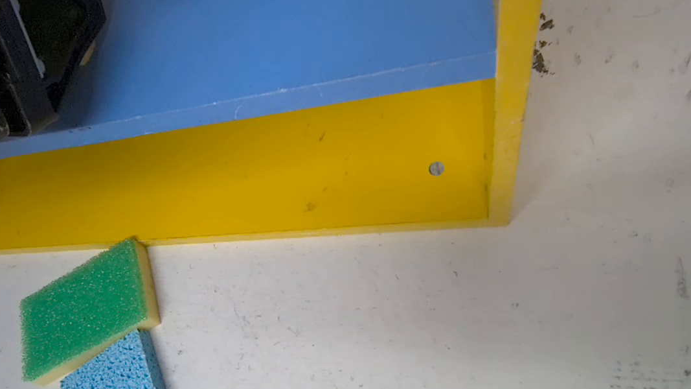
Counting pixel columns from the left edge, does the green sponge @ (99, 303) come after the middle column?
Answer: no
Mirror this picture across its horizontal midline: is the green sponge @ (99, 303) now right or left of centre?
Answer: left
